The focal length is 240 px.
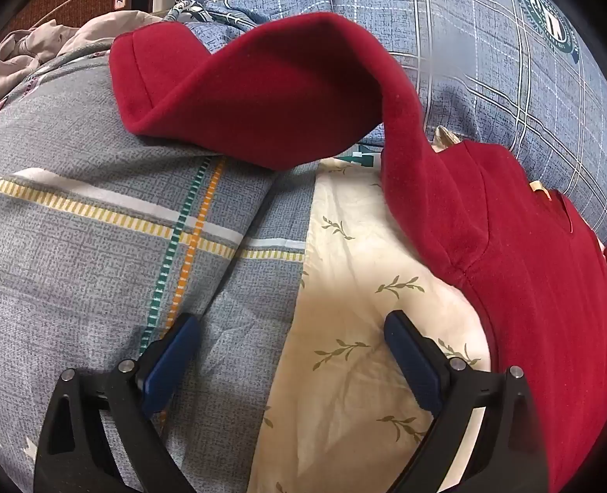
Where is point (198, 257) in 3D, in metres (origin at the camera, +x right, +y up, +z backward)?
(-0.051, -0.005, -0.109)

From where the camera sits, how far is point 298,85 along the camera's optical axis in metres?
0.091

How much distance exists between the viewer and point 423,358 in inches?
2.85

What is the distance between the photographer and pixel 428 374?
0.066m

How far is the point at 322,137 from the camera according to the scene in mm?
126

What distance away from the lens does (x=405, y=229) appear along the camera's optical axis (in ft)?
0.374

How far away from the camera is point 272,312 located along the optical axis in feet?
0.384

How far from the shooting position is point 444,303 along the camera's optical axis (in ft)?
0.348

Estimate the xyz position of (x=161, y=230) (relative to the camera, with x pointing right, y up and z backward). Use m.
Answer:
(-0.066, 0.008, -0.097)

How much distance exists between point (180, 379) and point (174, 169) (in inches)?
4.04

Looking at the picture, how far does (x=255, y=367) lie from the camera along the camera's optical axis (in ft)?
0.318

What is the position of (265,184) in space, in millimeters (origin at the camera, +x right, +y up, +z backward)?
(-26, 43, -159)

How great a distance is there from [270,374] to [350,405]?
0.038 metres

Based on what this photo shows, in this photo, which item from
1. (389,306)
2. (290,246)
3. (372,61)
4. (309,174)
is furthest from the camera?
(309,174)

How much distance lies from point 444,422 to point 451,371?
0.025 metres

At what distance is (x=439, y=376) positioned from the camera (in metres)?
0.062

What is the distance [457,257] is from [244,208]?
0.128m

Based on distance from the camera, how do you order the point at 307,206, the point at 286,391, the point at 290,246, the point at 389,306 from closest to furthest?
the point at 286,391, the point at 389,306, the point at 290,246, the point at 307,206

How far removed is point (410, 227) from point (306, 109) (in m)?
0.077

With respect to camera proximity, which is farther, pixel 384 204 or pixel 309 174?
pixel 309 174

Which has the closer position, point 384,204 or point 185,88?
point 185,88

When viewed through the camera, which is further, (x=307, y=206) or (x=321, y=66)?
(x=307, y=206)

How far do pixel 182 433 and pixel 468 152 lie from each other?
11.84 inches
